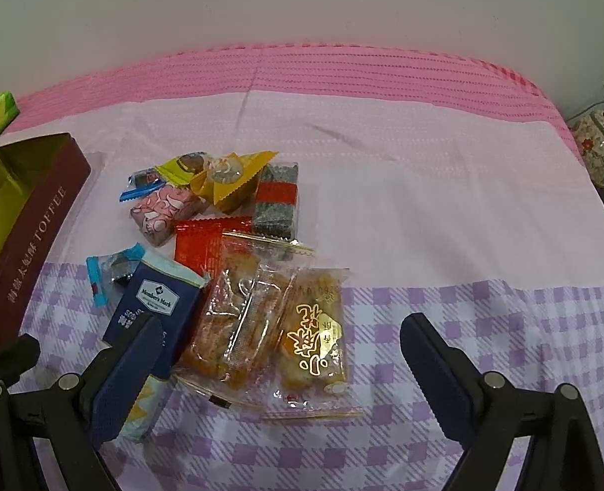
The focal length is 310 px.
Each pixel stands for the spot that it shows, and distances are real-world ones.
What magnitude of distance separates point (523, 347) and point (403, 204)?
0.149m

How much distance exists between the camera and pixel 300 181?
256mm

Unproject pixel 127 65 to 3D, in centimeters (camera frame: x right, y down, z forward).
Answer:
(-30.0, -31.1, 40.4)

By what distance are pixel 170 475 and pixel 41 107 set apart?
60.4 cm

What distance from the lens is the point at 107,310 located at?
0.189 m

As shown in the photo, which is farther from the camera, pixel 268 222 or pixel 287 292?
pixel 268 222

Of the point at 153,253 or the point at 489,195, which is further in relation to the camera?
the point at 489,195

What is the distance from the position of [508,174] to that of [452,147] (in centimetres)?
7.1

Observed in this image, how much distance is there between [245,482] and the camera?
0.136 meters

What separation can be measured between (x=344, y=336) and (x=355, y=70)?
0.348m

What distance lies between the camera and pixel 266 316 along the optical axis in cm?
16.3

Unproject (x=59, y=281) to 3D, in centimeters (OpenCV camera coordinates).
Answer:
(-20.3, 3.4, 19.9)

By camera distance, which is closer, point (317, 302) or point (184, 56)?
point (317, 302)

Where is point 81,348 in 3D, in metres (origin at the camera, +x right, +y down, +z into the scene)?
(-0.158, 0.078, 0.173)

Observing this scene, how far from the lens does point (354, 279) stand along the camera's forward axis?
8.28 inches

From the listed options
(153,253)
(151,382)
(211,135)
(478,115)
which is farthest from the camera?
(478,115)

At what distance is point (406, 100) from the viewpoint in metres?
0.333

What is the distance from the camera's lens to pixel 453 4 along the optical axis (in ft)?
1.073

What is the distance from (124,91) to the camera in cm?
35.8

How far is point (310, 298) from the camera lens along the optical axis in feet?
0.593

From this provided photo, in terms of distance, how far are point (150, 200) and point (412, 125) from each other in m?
0.271

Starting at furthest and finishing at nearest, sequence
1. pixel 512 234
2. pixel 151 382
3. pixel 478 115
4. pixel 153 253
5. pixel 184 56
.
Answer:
pixel 184 56
pixel 478 115
pixel 512 234
pixel 153 253
pixel 151 382

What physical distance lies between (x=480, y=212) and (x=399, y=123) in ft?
0.435
